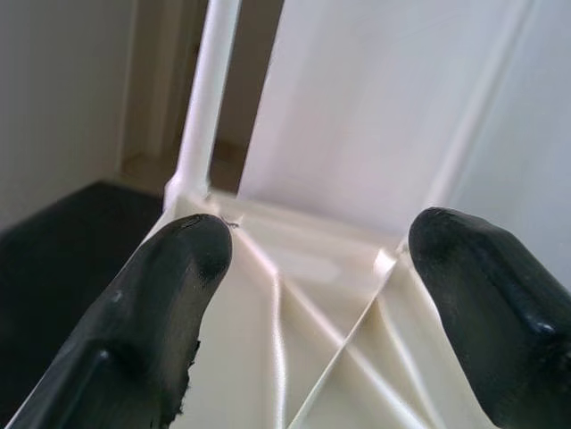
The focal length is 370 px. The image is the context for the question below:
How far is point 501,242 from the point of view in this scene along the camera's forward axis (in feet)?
0.235

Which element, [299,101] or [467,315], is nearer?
[467,315]

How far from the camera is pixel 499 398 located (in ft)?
0.218

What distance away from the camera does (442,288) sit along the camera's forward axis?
0.282 feet

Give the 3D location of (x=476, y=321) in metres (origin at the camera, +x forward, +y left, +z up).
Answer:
(0.071, -0.037, -0.021)

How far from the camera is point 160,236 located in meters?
0.078

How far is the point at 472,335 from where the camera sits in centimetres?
7.3

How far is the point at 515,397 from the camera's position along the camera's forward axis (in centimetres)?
6.3

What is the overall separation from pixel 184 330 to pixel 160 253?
16 millimetres

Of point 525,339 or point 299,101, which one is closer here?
point 525,339

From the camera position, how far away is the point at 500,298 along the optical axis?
0.065m

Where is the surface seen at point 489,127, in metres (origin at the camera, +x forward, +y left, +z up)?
(0.454, -0.252, 0.107)

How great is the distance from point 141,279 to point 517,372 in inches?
2.65

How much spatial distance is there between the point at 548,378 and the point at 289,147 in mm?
421

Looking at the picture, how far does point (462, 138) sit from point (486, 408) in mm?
448

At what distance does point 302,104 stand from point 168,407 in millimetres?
421

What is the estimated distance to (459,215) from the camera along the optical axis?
0.291 feet

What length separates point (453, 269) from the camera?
0.263 feet

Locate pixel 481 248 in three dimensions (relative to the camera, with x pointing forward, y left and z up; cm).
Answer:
(7.2, -3.8, -0.7)
